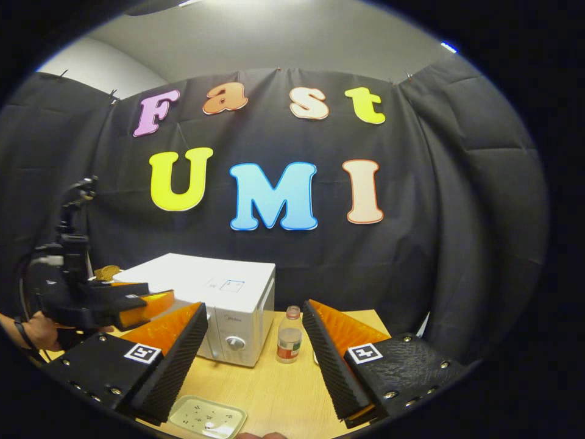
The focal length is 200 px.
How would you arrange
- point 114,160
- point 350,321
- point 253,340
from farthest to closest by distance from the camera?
point 114,160, point 253,340, point 350,321

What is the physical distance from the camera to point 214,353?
1.065 ft

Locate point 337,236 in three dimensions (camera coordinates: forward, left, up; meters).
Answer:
(0.718, -0.173, -0.073)

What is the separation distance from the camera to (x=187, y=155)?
2.350ft

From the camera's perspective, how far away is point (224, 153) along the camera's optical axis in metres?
0.721

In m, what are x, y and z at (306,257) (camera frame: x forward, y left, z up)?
(0.719, -0.057, -0.162)

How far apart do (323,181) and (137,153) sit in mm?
925

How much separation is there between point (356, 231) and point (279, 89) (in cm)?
80.0

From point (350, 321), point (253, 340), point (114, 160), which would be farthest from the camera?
point (114, 160)

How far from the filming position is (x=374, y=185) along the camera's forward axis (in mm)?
719

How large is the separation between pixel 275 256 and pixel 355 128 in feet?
2.272

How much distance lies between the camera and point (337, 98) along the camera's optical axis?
73.5 centimetres

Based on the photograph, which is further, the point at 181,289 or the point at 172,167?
the point at 172,167

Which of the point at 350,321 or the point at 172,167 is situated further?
the point at 172,167

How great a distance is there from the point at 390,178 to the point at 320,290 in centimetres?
58.6

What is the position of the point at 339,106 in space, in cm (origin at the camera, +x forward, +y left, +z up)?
(73.2, -24.0, 57.9)

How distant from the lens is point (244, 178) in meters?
0.717

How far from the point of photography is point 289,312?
37.0cm

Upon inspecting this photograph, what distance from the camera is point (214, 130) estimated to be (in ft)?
2.363

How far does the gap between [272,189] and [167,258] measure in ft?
1.554

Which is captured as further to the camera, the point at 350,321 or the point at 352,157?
the point at 352,157

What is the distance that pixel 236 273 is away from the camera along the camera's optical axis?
0.480 m

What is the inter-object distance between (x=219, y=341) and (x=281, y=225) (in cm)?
49.6
